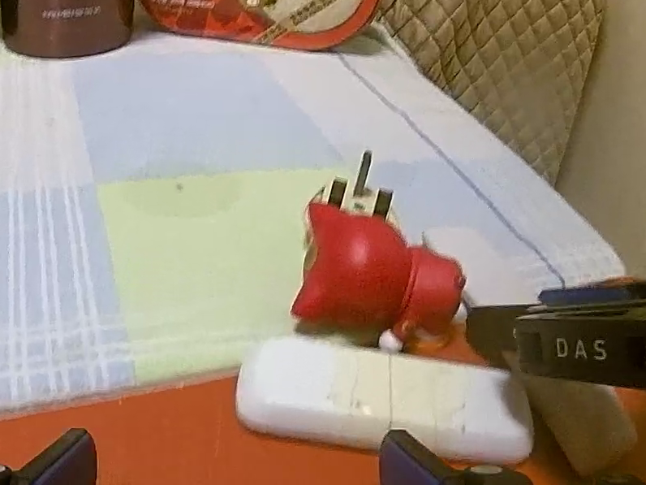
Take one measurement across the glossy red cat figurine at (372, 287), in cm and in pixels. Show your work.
Real size ≈ 4.3 cm
Edges: (359, 327), (393, 228)
Size in pixels = √((393 - 359)² + (327 - 228)²) = 105 px
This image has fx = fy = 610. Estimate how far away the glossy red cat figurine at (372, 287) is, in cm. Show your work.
Distance = focal length × real size / size in pixels = 610 × 4.3 / 105 = 25.0 cm
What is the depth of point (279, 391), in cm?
21.2
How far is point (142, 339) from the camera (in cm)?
23.8
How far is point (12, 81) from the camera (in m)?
0.396
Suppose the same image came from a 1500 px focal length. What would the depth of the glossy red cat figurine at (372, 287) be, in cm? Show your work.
Distance = focal length × real size / size in pixels = 1500 × 4.3 / 105 = 61.4 cm
